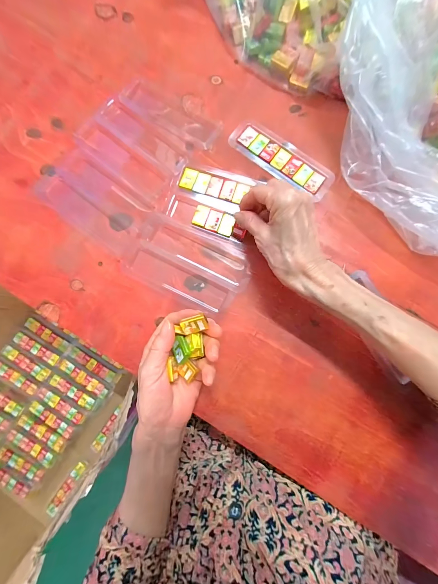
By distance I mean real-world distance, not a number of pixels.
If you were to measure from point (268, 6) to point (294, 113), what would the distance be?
13.8 centimetres

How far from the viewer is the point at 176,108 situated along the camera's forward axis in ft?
1.16

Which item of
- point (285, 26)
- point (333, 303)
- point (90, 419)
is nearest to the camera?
point (333, 303)

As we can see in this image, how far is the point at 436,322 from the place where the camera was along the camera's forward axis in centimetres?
31.2

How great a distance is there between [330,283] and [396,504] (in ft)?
0.86

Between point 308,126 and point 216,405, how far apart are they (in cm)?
37.5

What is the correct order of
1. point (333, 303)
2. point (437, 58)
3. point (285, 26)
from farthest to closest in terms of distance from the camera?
point (285, 26) > point (437, 58) > point (333, 303)

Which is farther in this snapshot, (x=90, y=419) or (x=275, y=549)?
(x=90, y=419)

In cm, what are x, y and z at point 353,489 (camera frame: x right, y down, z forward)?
(14.7, 21.6, 28.5)

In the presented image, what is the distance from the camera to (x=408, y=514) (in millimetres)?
282

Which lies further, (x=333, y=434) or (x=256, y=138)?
(x=256, y=138)

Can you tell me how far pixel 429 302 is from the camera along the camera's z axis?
0.31 m

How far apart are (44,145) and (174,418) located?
383 mm

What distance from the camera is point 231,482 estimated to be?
30.2 cm

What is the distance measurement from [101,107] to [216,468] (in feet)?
1.64

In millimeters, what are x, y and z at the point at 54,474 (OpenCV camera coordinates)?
(-394, 436, 622)

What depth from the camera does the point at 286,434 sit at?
11.48 inches

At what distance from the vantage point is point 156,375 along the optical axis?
24.6cm

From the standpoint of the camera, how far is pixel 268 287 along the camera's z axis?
12.36 inches

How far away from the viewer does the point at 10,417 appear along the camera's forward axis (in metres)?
0.62

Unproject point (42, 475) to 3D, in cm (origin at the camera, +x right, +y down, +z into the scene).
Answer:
(-40.2, 41.8, 59.2)

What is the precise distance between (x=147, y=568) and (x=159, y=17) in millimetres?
691

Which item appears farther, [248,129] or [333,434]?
[248,129]
